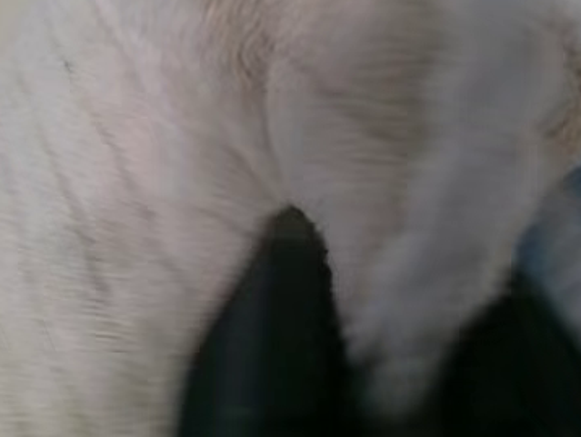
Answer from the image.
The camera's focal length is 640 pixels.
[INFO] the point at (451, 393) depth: 6.3cm.
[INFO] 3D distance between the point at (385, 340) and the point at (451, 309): 0.7cm.
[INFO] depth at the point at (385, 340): 6.6cm.
